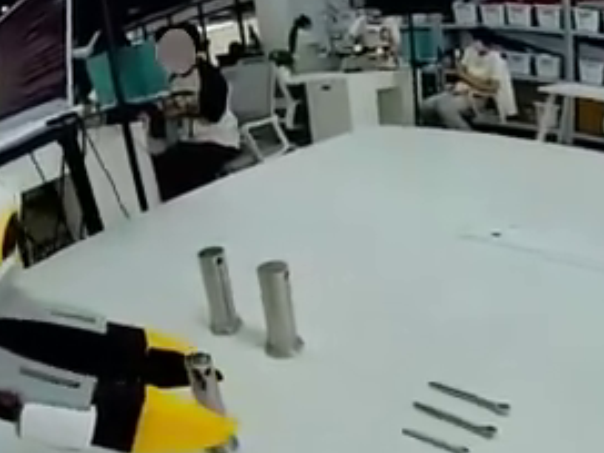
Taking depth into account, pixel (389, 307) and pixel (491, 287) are 0.095 metres apart.
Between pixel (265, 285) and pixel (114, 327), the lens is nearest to pixel (114, 327).
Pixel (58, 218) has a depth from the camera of 2.274 metres.
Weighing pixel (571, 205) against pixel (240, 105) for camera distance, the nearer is pixel (571, 205).
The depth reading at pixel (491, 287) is 0.376 metres.
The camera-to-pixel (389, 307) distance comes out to 0.362 metres.
